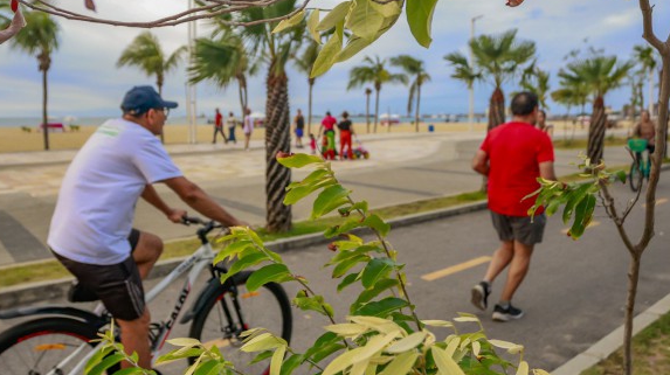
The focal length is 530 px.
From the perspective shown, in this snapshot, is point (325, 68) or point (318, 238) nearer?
point (325, 68)

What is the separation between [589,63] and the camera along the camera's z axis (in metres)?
21.1

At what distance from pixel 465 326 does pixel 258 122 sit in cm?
6209

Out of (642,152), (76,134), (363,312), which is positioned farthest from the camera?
(76,134)

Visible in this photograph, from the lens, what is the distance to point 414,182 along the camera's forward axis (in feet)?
48.9

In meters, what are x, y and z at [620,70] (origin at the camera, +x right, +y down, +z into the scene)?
(11.09, -4.55, 20.56)

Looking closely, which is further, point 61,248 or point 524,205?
point 524,205

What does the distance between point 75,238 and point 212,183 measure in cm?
1169

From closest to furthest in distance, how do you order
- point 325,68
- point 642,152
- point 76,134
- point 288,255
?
point 325,68 < point 288,255 < point 642,152 < point 76,134

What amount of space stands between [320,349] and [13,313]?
2.42 m

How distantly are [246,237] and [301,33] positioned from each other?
7362mm

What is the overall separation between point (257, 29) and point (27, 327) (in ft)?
20.2

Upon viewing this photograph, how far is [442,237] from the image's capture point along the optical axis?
874 cm

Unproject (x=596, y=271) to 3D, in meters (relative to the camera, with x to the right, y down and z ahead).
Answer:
(3.35, 1.07, 6.82)

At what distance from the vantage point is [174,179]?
3.20m

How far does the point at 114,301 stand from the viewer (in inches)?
122

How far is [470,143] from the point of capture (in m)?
32.6

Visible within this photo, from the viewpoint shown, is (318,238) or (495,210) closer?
(495,210)

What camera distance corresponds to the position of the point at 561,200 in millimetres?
1889

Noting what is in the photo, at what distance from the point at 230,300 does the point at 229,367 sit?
2.74 metres

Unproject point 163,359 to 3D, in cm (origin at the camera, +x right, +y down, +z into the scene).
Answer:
(-43, 43, 133)

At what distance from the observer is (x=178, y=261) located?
6.75m

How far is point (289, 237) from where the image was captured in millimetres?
8120
